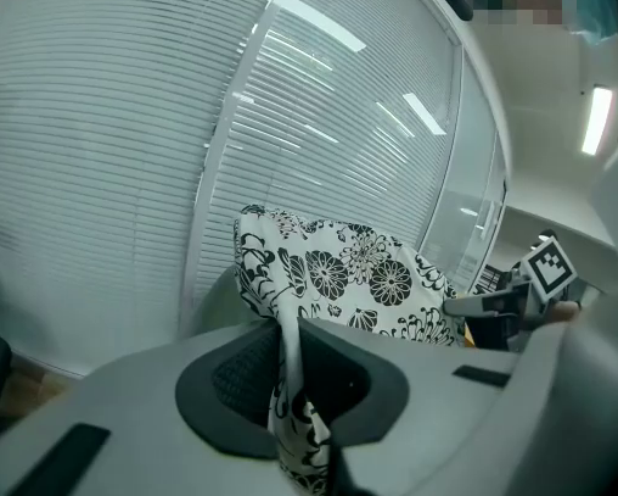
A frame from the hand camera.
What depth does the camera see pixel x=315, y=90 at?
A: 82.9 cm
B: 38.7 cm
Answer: B
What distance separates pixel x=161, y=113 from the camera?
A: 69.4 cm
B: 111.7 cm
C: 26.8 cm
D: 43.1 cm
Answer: C
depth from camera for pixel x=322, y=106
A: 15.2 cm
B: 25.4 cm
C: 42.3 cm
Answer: C
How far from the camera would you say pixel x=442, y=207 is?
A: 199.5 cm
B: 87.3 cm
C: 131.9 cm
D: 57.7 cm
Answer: B
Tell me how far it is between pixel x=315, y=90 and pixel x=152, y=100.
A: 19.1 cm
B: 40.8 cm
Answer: B
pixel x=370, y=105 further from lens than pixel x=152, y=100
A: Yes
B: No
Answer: A
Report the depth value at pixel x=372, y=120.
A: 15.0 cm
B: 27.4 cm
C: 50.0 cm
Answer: C
